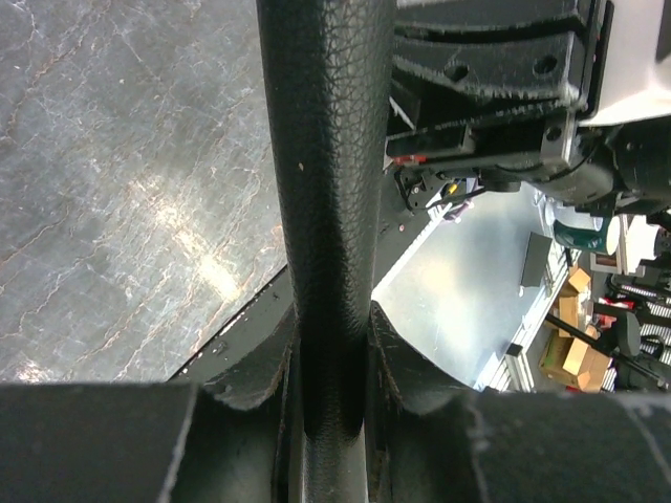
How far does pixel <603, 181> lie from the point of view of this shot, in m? around 0.233 meters
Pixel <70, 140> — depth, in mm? around 293 millimeters
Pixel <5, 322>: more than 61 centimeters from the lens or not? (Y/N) N
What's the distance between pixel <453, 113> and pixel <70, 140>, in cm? around 26.9 centimeters
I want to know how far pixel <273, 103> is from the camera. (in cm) around 7.4 centimeters
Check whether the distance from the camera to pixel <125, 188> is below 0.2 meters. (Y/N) N
